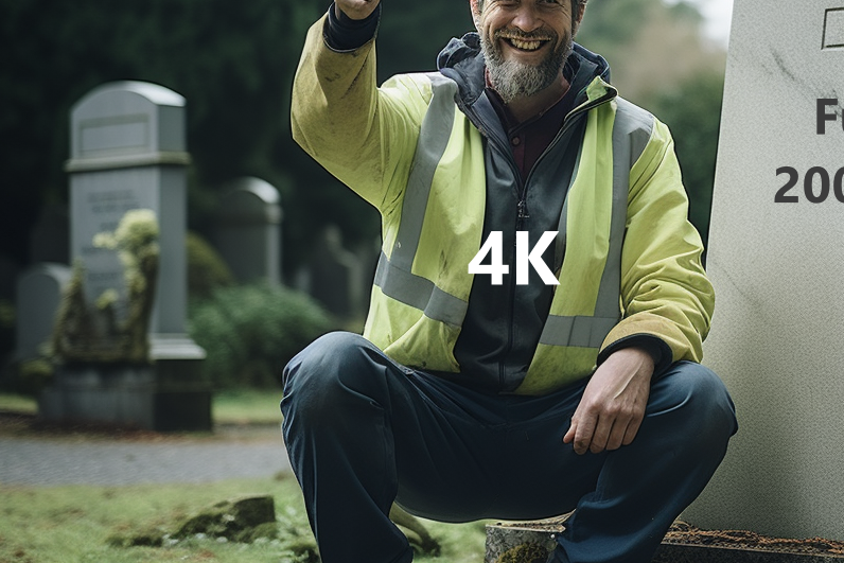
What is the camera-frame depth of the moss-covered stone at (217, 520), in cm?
440.6
